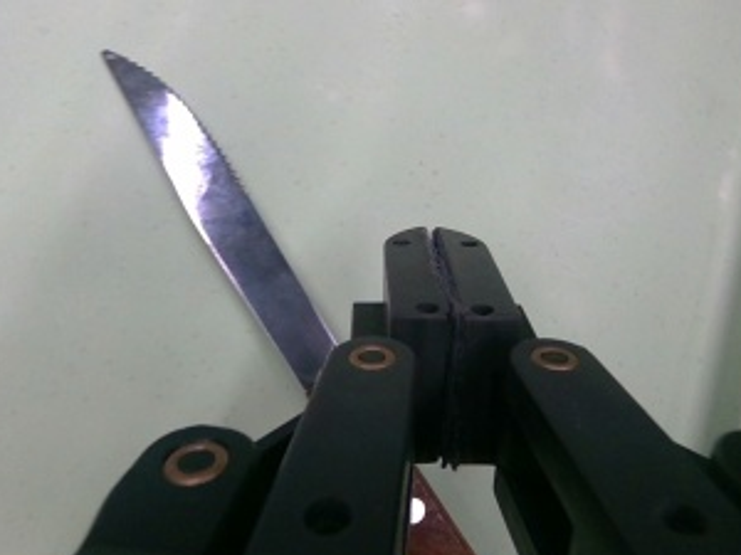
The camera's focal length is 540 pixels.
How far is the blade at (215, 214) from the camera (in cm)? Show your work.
Real span ≈ 1.6 cm
Endpoints: (197, 225), (248, 195)
Span in the image = √((248 − 197)² + (225 − 195)²) = 59 px
Distance from the camera = focal length × real span ÷ span in the image = 540 × 1.6 ÷ 59 = 14.6 cm
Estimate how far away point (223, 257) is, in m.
0.140
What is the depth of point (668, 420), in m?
0.153
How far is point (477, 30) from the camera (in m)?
0.170
